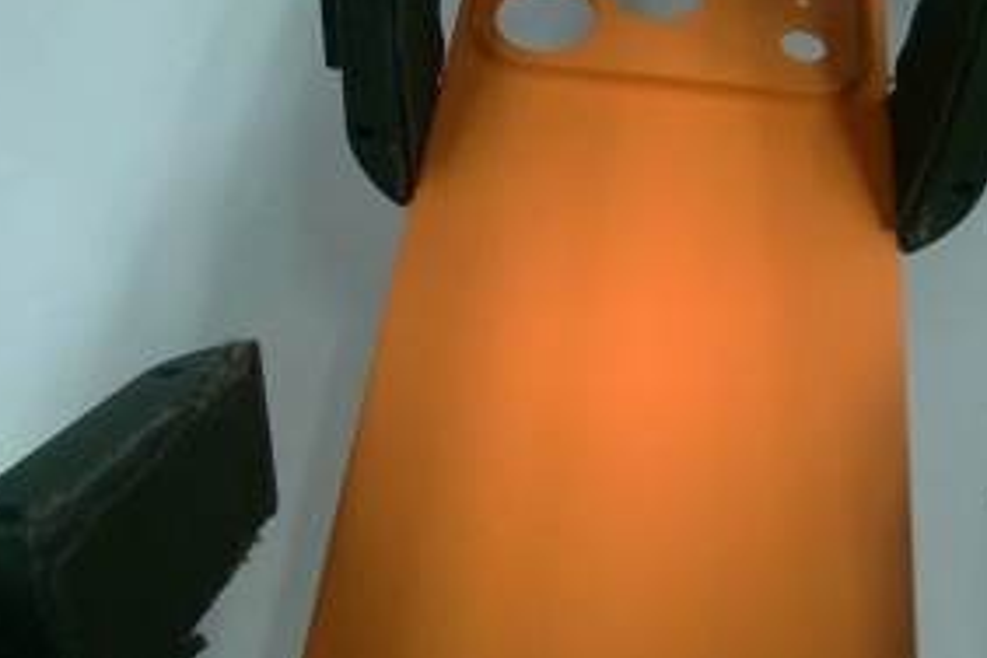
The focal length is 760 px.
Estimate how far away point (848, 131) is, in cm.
10.6
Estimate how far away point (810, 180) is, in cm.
10.3
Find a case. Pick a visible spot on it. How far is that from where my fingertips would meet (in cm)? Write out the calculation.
Where the fingertips would meet: at (638, 369), depth ≈ 11.4 cm
Case: at (638, 355), depth ≈ 9.2 cm
Ahead = object depth - fingertip depth = 9.2 - 11.4 = -2.2 cm
Right of the fingertips ≈ -0.2 cm
Down from the fingertips ≈ -0.3 cm
Straight-line distance = sqrt(ahead^2 + right^2 + down^2) = sqrt((-2.2)^2 + (-0.2)^2 + (-0.3)^2) = 2.2 cm
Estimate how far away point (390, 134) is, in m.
0.097
